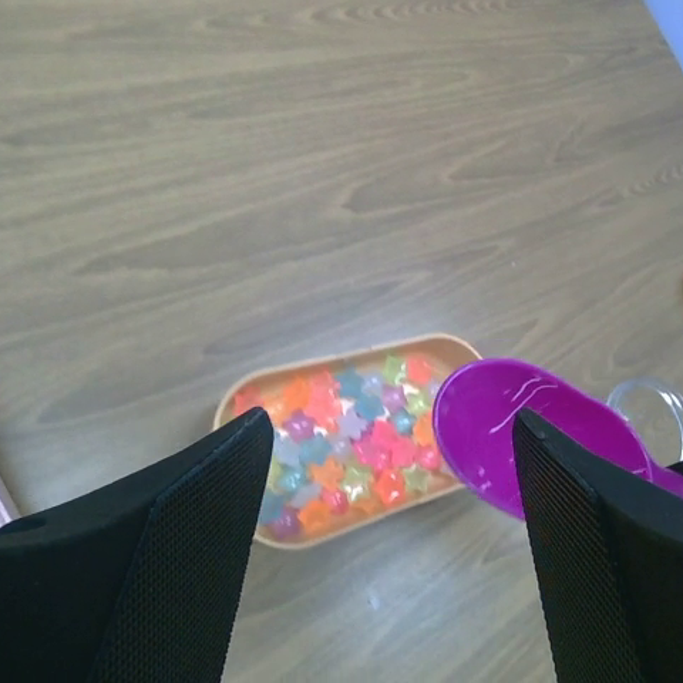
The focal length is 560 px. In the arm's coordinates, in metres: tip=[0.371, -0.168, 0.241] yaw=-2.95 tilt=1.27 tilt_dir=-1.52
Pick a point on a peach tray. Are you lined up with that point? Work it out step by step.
Peach tray: at (343, 475)
Spot straight below the gripper: (244, 498)
Error right in the picture ≈ 0.058 m
Error up in the picture ≈ 0.015 m
Picture right, in the arm's axes = (cos(yaw), sin(yaw)) = (cos(-2.95), sin(-2.95)) = (-0.982, -0.190)
Picture up, in the arm's axes = (-sin(yaw), cos(yaw)) = (0.190, -0.982)
Move = error right × picture right + error up × picture up = 0.058 × (-0.982, -0.190) + 0.015 × (0.190, -0.982) = (-0.054, -0.026) m
Target = tip + move = (0.371, -0.168) + (-0.054, -0.026) = (0.317, -0.194) m
Distance to move = √((-0.054)² + (-0.026)²) = 0.060 m
Lined up (within 0.02 m)? 0.060 ≥ 0.02, so no
